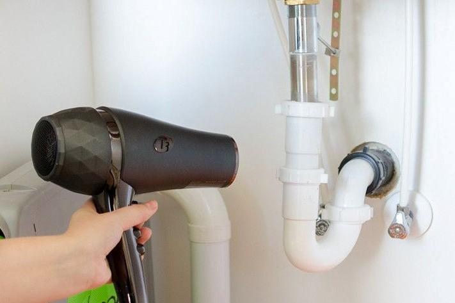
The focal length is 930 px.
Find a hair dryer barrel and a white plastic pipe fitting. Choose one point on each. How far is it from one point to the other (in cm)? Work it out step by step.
Hair dryer barrel: pixel (141, 153), depth ≈ 102.1 cm
White plastic pipe fitting: pixel (308, 193), depth ≈ 112.2 cm
Difference across the image ≈ 19.7 cm
Depth difference = 112.2 − 102.1 = 10.1 cm
Distance = √(difference across the image² + depth difference²) = √(19.7² + 10.1²) = 22.1 cm
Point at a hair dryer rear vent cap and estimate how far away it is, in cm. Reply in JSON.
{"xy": [73, 150], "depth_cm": 96.8}
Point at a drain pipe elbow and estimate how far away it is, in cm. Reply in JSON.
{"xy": [338, 214], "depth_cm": 114.0}
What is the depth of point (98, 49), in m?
1.384
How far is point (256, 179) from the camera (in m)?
1.319
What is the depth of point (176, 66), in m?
1.334
